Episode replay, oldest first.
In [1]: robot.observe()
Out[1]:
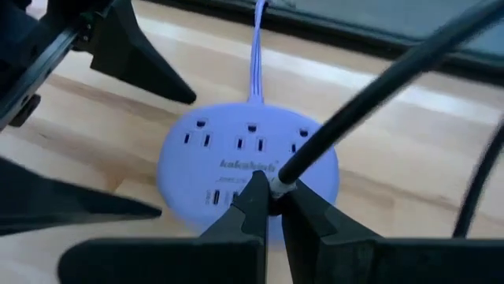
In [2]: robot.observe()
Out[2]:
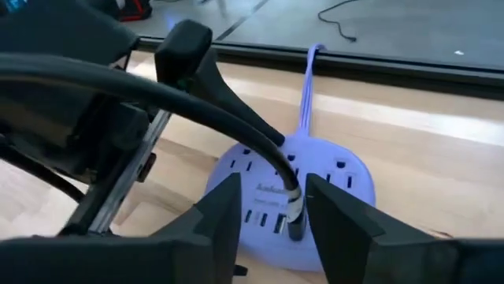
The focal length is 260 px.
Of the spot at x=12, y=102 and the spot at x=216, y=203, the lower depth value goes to the spot at x=216, y=203.
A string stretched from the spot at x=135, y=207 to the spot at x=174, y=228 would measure 178 mm.
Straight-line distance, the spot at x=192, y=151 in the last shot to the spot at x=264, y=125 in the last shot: 96 mm.
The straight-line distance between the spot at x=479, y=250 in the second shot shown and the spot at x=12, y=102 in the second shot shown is 145 mm.
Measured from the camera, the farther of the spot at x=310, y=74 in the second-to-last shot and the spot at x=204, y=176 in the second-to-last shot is the spot at x=310, y=74 in the second-to-last shot.
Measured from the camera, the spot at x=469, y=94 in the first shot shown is 207 mm away.
